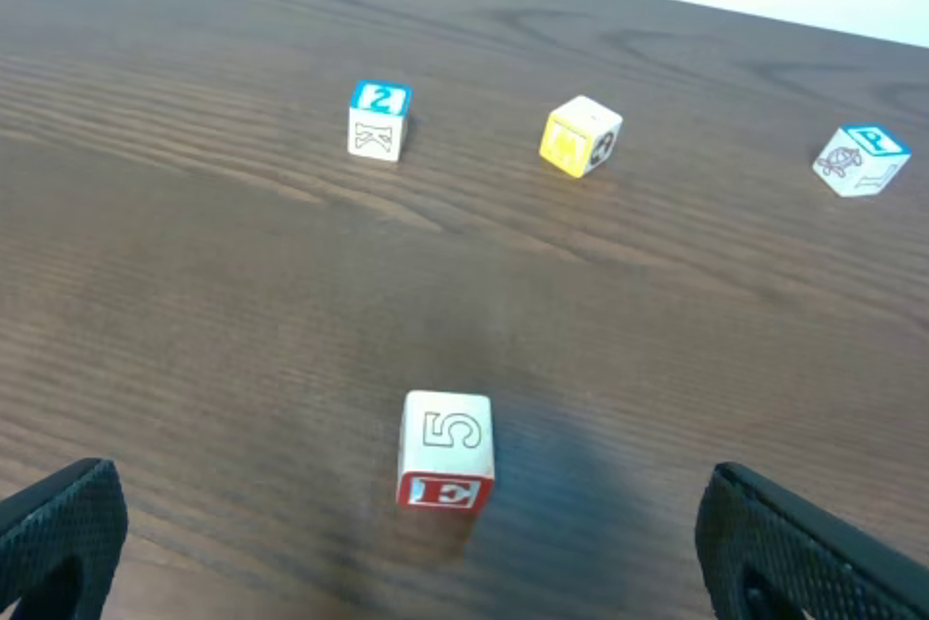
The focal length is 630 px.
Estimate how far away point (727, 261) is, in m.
0.32
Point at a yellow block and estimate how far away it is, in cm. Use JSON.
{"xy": [566, 145], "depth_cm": 35.0}
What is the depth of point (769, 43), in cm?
50.0
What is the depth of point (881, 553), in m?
0.07
